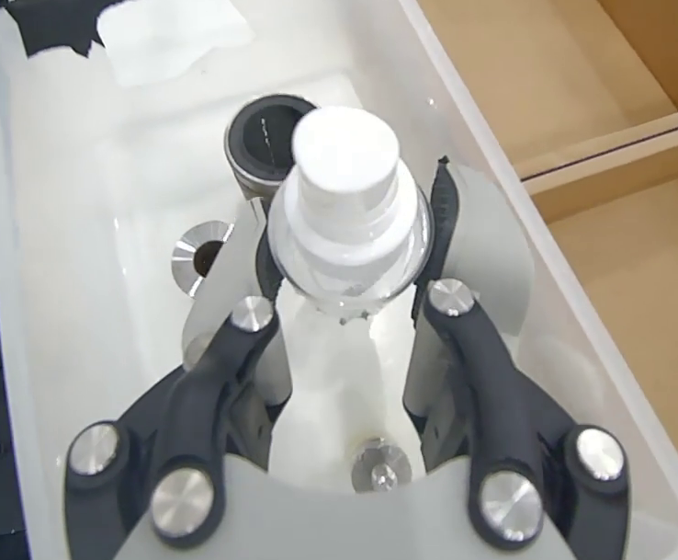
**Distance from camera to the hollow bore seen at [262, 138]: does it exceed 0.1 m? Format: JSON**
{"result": true}

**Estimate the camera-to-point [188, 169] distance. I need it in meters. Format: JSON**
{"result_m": 0.265}

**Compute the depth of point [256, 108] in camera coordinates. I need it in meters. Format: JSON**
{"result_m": 0.202}

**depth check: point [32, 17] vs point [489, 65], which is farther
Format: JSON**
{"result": "point [489, 65]"}

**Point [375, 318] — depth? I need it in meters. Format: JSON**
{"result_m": 0.249}

